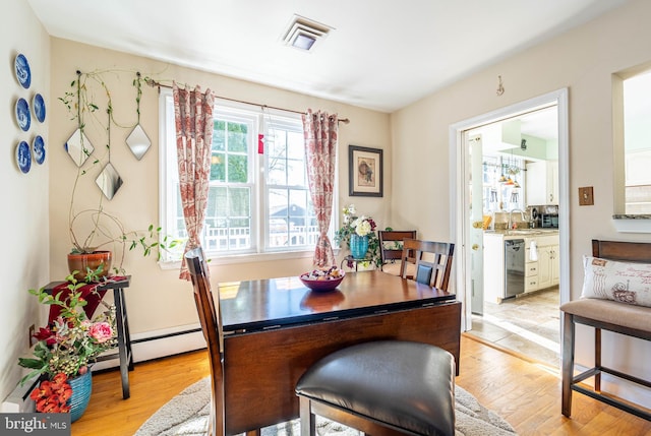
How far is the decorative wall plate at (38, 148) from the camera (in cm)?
185.9
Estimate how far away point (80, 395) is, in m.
1.67
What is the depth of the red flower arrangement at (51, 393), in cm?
152.2
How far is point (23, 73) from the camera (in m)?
1.65
